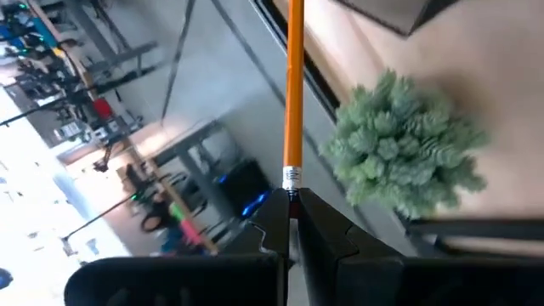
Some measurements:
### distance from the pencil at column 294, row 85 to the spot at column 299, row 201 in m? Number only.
0.05

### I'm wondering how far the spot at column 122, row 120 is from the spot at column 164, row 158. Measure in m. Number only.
1.52

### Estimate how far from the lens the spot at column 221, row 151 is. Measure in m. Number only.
3.20

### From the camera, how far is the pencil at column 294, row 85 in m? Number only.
0.11

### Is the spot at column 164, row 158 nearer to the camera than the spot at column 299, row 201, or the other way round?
spot at column 299, row 201

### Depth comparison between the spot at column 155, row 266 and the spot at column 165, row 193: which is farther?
spot at column 165, row 193

